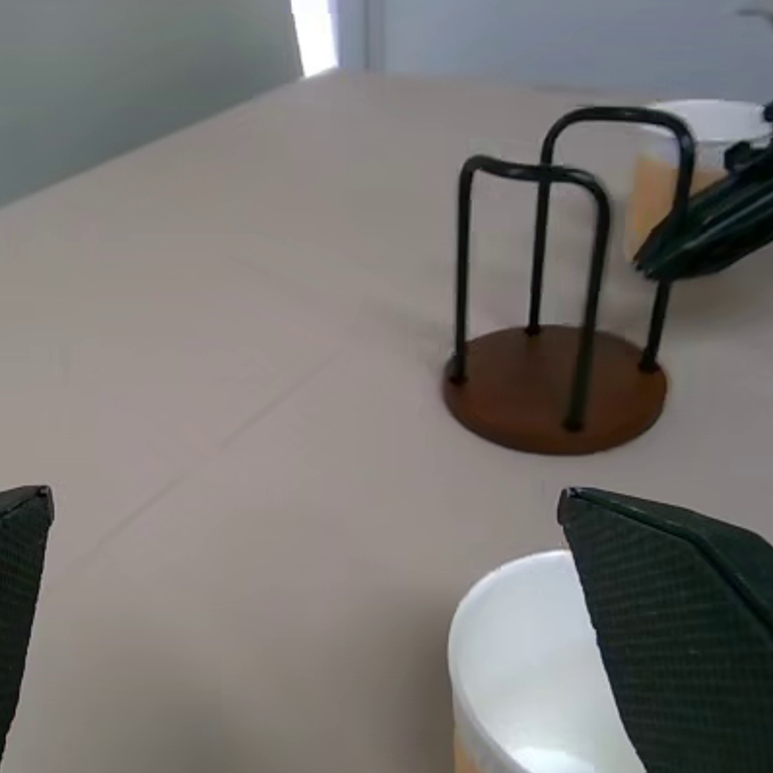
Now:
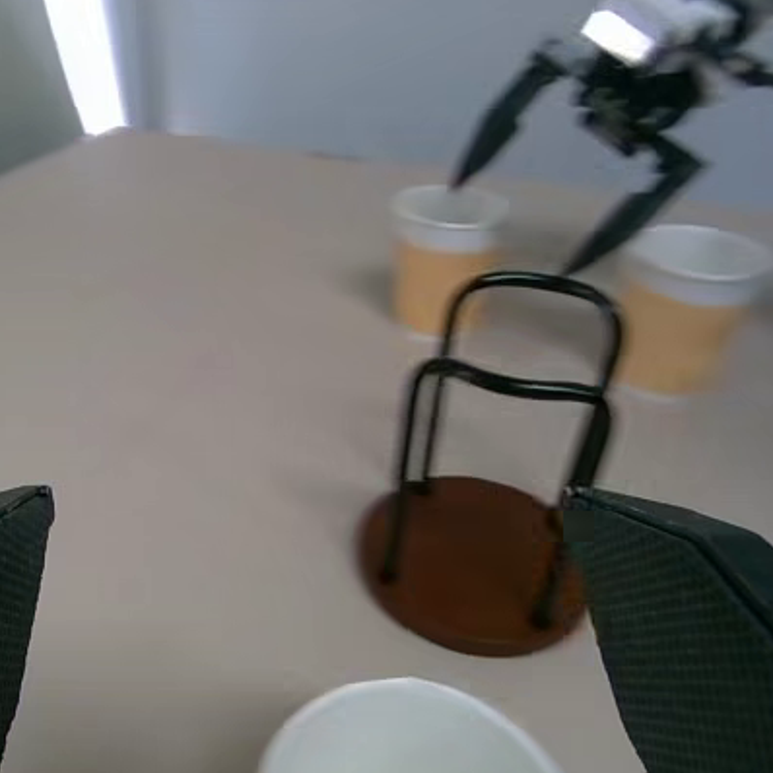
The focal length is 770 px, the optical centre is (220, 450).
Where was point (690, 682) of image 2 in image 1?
on the gripper
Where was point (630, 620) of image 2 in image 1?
on the gripper
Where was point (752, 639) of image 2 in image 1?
on the gripper
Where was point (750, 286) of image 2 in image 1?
out of view
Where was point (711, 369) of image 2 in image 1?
out of view
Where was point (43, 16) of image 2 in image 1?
out of view
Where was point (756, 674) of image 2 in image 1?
on the gripper
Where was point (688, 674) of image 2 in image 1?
on the gripper
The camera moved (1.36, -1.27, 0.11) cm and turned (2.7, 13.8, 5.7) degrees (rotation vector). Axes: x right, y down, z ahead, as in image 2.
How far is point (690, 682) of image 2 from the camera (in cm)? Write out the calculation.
Same point in image 1: it moves with the camera, so can't triangulate
Estimated depth ≈ 7.5 cm
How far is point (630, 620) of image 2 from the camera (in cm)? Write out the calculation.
Same point in image 1: it moves with the camera, so can't triangulate
Estimated depth ≈ 8.6 cm
